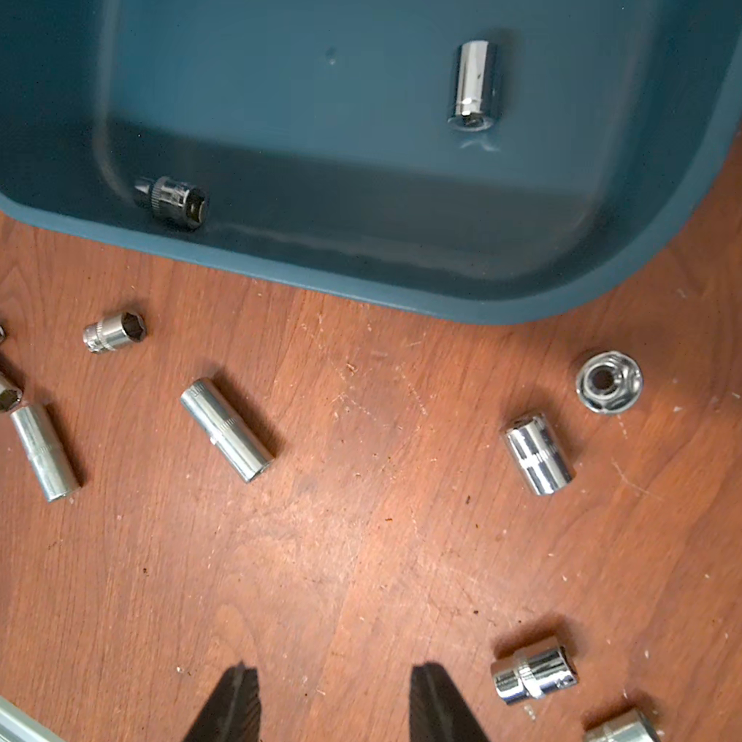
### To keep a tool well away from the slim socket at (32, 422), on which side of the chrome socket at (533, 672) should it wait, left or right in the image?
right

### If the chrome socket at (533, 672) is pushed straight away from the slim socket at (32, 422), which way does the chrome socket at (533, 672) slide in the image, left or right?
right

